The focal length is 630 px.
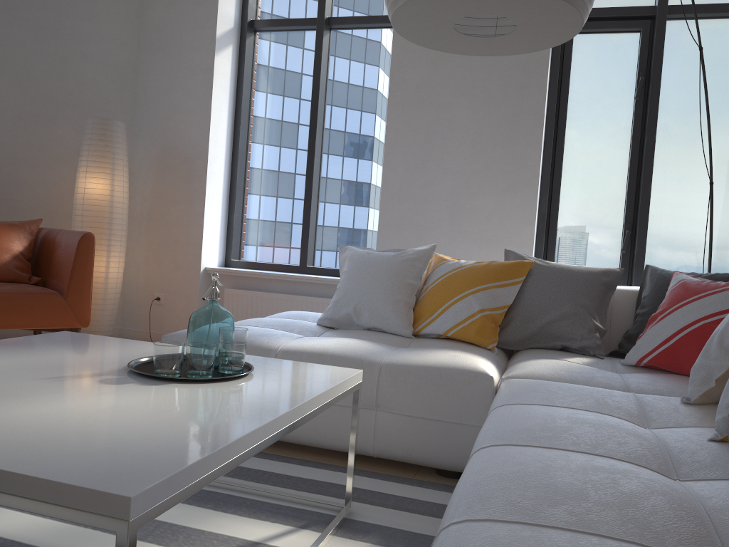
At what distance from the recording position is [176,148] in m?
4.60

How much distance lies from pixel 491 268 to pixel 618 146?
1907mm

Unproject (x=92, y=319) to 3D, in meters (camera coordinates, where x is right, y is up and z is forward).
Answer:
(-1.81, -0.31, 4.20)

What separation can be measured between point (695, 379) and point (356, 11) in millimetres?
3786

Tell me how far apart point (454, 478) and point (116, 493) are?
1644mm

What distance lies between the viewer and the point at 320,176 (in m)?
4.78

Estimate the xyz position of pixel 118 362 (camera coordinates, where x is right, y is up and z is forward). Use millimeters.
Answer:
(-677, -244, 1739)

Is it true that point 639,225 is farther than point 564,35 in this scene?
Yes

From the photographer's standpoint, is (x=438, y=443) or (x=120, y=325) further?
(x=120, y=325)

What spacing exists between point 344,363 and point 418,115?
226cm

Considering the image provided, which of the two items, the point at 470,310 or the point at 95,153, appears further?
the point at 95,153

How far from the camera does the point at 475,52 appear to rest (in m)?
2.02

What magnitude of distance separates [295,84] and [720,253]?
320cm

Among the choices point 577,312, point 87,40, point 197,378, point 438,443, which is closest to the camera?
point 197,378

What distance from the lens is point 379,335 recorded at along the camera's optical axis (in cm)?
282

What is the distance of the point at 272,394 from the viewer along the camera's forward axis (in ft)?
4.93

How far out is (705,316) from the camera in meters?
2.28

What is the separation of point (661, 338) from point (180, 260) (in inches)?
131

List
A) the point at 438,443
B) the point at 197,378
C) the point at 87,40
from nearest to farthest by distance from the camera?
the point at 197,378 → the point at 438,443 → the point at 87,40

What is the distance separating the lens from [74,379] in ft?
4.92

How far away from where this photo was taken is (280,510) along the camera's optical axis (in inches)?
74.0

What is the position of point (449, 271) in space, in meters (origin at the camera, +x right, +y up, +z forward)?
(0.39, 0.01, 2.92)

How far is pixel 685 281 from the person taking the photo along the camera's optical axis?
2.48 meters
